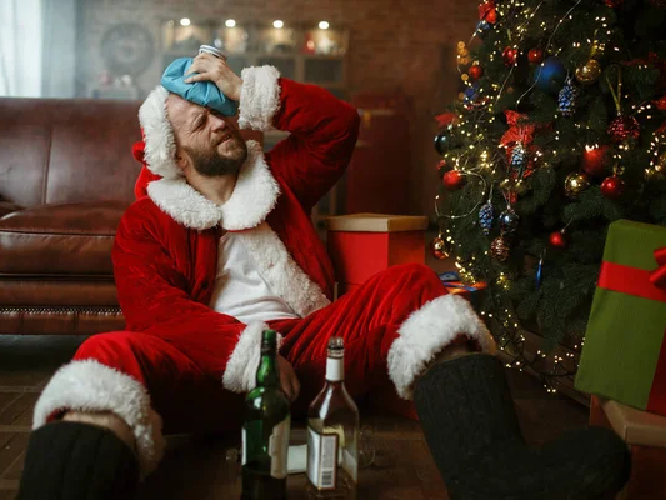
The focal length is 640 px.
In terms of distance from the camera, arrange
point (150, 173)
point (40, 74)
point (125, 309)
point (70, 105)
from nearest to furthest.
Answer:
point (125, 309), point (150, 173), point (70, 105), point (40, 74)

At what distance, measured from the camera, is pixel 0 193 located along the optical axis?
2.55 meters

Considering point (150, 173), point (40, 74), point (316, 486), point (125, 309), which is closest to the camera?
point (316, 486)

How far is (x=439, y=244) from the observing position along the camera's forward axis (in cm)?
224

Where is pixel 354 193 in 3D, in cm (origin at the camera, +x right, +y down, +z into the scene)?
(20, -54, 613)

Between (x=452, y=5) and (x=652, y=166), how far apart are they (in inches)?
218

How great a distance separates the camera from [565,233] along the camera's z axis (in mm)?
1798

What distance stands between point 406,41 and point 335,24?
75 cm

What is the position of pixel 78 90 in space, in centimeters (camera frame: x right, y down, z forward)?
(-247, -154, 616)

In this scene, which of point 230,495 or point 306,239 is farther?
point 306,239

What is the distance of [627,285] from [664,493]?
0.39m

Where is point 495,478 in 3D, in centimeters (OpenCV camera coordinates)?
(27, 37, 106)

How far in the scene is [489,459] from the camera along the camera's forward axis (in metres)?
1.08

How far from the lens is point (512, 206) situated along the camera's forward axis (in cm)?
184

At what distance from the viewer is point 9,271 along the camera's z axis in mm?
2007

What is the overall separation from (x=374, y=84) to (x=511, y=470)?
5.95 m

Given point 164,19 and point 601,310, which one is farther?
point 164,19

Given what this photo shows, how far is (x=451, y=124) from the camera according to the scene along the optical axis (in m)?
2.17

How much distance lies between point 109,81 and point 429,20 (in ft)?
10.7

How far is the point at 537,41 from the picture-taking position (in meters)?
1.87

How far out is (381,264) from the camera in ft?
5.85

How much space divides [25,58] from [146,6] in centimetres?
162

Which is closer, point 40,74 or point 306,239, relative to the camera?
point 306,239
